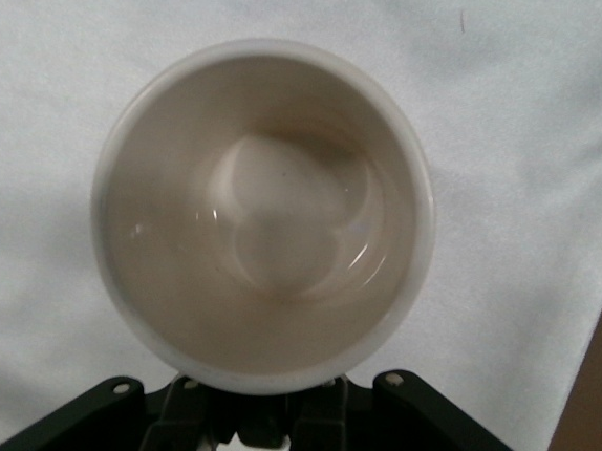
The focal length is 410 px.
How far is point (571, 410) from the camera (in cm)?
19.1
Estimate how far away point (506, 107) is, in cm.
19.4
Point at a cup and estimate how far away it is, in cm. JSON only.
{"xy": [263, 222], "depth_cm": 19.0}
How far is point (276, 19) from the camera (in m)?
0.205
